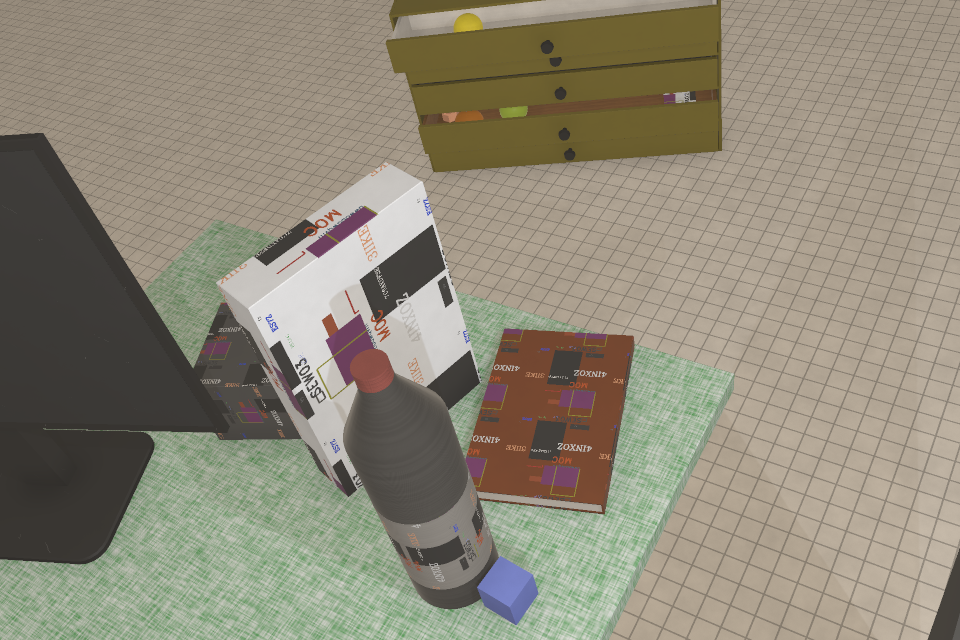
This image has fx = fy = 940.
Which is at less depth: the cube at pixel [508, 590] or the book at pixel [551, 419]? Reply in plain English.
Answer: Closer: the cube
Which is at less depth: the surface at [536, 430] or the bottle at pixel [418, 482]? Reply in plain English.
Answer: Closer: the bottle at pixel [418, 482]
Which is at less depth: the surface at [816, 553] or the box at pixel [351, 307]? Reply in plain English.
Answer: Closer: the box at pixel [351, 307]
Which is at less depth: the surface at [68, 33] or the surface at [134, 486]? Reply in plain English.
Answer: Closer: the surface at [134, 486]
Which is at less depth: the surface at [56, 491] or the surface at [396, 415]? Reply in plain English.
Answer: Closer: the surface at [396, 415]
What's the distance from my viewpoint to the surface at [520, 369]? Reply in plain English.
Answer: About 1058mm from the camera.
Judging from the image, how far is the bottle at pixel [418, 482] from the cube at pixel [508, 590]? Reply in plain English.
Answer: Just about 179mm.
